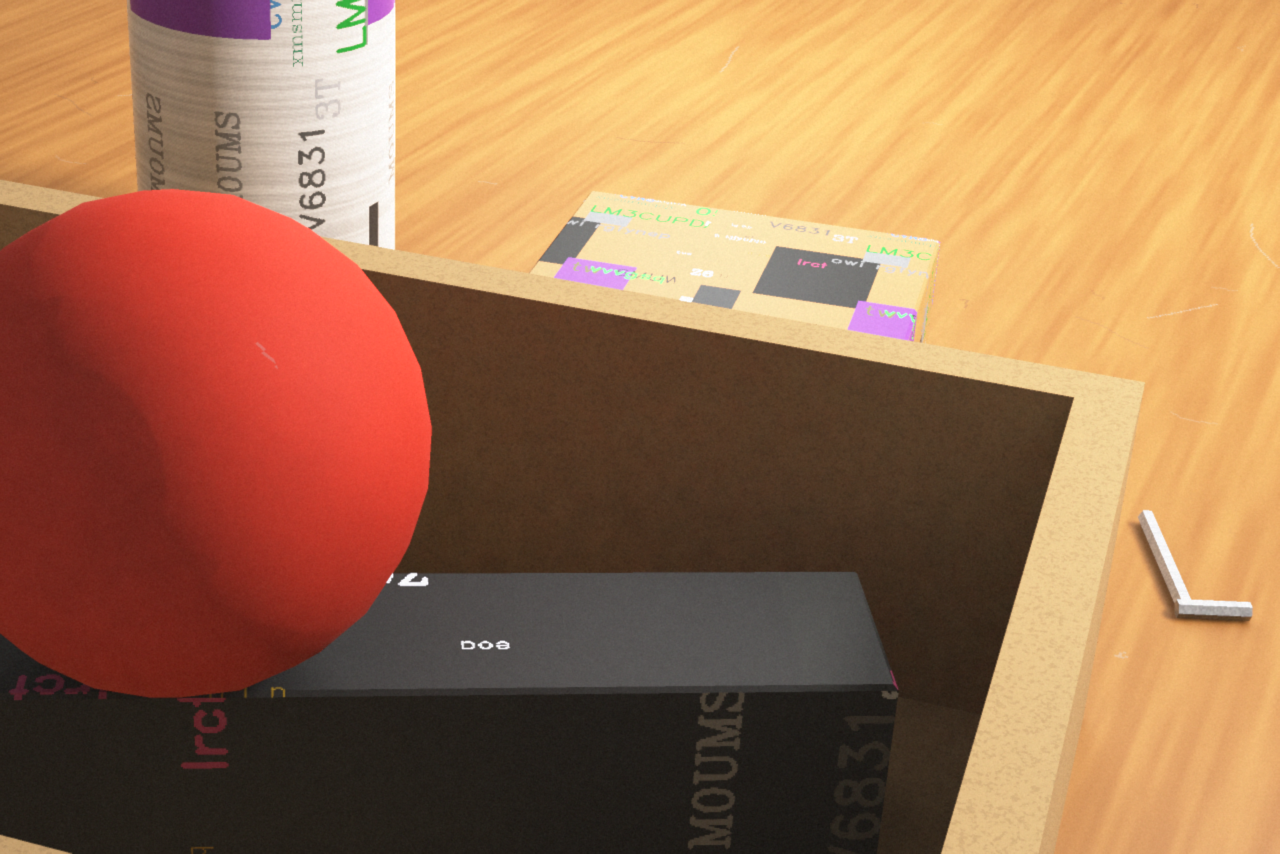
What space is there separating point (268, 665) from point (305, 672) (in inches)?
1.13

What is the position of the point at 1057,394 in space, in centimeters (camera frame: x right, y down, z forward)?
(7.6, -0.6, 38.6)

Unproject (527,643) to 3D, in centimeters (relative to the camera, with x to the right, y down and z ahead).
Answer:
(-1.9, 3.6, 35.2)

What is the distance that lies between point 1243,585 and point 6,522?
0.288 metres

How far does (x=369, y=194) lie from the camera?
571 millimetres

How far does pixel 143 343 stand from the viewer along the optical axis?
291 millimetres

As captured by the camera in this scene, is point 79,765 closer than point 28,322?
No

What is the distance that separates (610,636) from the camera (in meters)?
0.355

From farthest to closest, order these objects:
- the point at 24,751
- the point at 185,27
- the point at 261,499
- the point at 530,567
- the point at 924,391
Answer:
the point at 185,27
the point at 530,567
the point at 924,391
the point at 24,751
the point at 261,499

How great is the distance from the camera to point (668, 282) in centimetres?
48.6

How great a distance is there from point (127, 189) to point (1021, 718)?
16.75 inches

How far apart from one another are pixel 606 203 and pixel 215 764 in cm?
22.5

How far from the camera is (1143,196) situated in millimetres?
690

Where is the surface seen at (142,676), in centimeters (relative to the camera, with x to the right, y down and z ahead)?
(-7.2, 3.6, 30.7)

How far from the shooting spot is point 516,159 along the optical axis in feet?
2.260

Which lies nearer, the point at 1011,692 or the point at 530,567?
the point at 1011,692

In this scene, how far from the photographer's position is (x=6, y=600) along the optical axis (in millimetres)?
302

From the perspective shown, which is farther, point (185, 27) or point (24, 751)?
point (185, 27)

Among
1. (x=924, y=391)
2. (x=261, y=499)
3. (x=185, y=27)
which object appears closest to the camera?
(x=261, y=499)

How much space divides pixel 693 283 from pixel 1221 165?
304 mm

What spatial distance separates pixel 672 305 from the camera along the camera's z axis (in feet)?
1.349

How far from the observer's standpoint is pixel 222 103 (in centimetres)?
54.1

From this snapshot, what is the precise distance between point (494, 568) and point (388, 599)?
8.0cm
